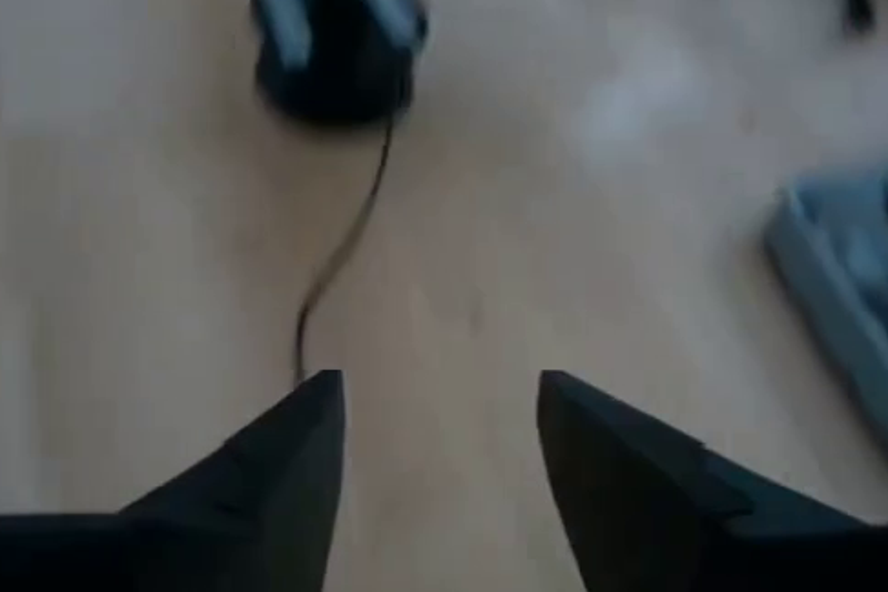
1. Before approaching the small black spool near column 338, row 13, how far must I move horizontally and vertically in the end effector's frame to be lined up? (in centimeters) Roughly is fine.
It's 3 centimeters left and 8 centimeters up.
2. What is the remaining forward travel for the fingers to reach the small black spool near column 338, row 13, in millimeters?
Close to 147 millimeters.
